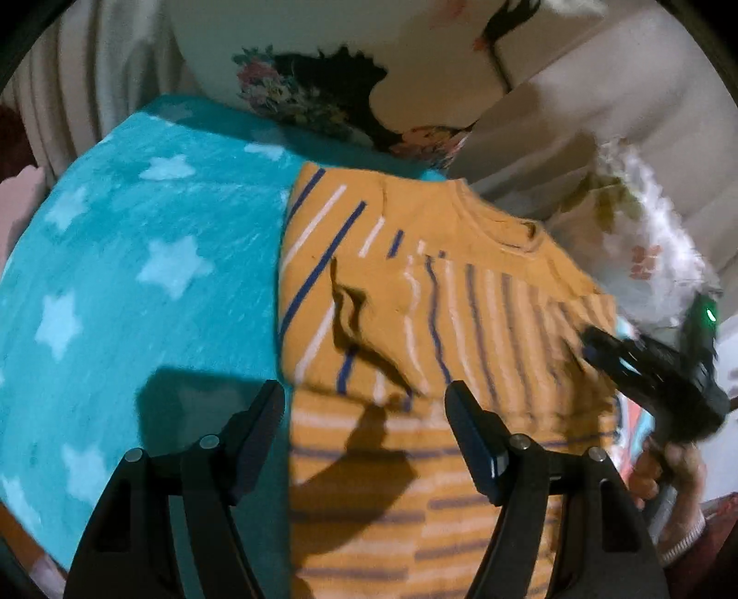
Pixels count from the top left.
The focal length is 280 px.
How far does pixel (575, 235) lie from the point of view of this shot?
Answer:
30.7 cm.
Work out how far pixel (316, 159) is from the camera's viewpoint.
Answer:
I'd estimate 24.6 cm.
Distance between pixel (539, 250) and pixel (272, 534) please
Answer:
I'd say 38.8 cm.
